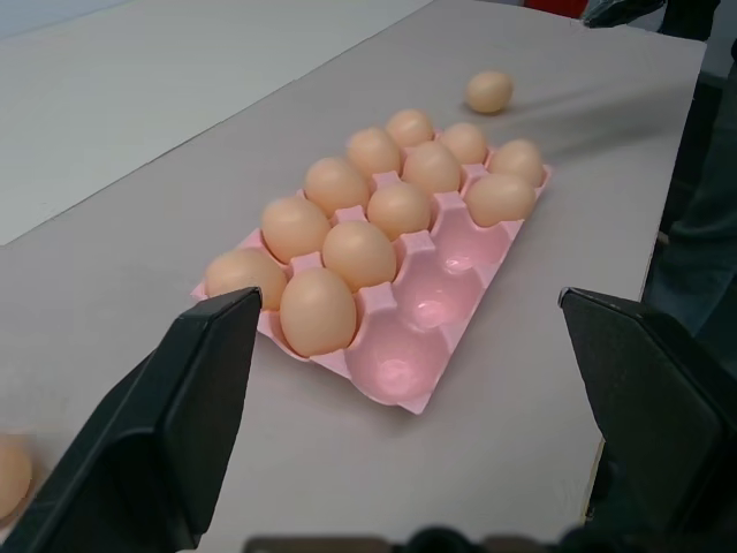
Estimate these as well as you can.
- I want to know how far the egg at 318,305 is from the camera. I need it in m.
- 0.214 metres
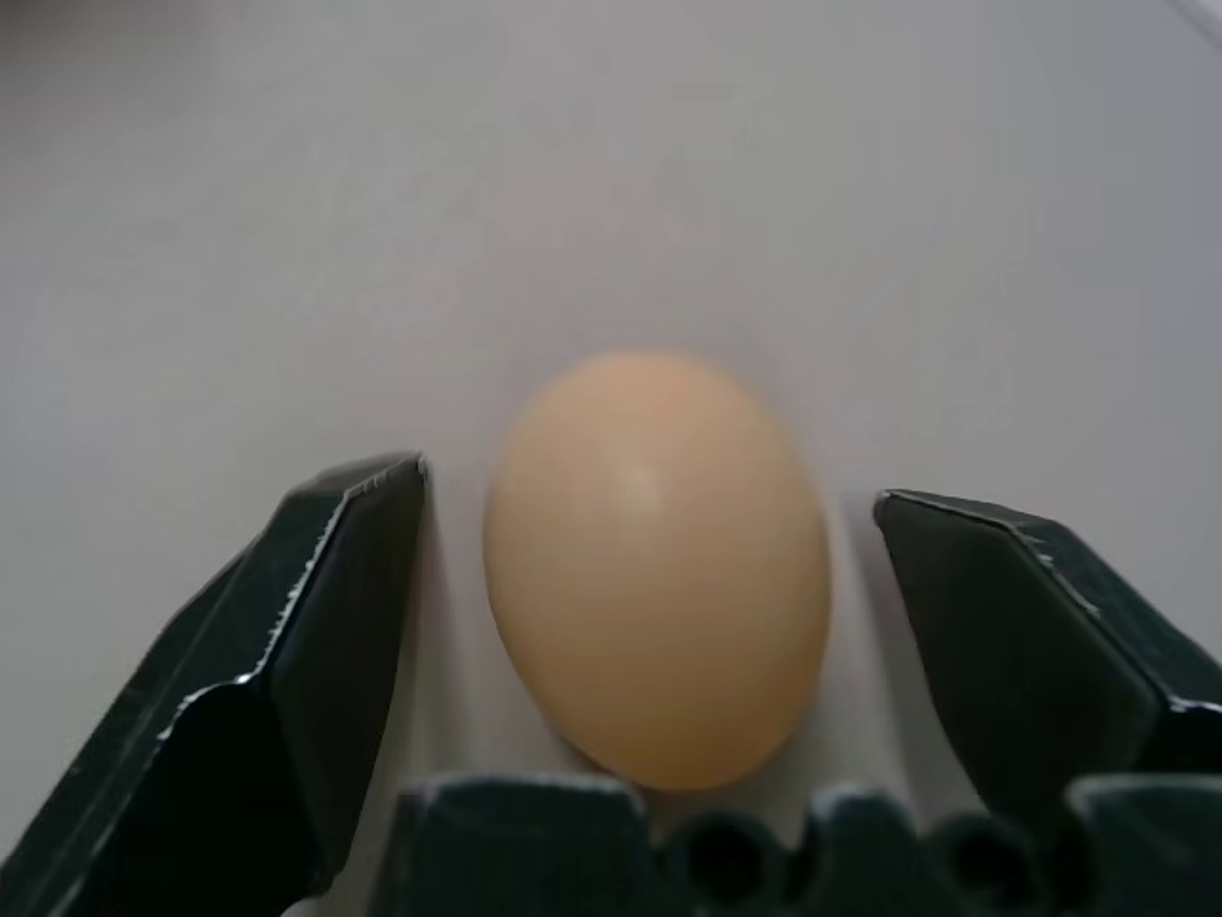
- I want to know how far the egg at 659,581 is from the camera. I need it in m.
- 0.075 metres
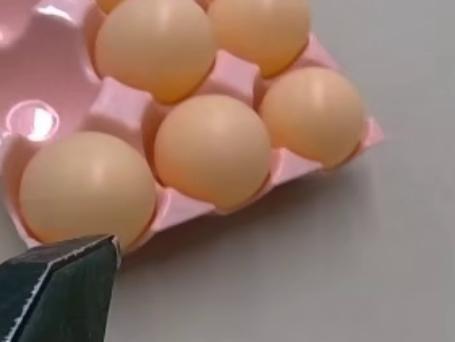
- I want to know how far the egg at 212,156 is from the camera. I need it in m.
- 0.205 metres
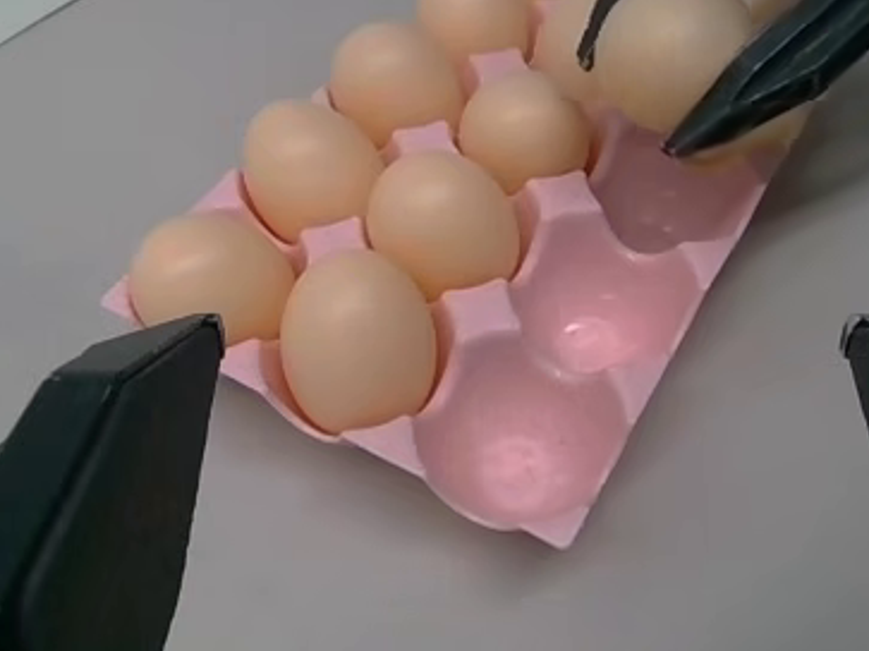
- I want to know how far the egg at 357,326 is from the camera. I need it in m.
- 0.217 metres
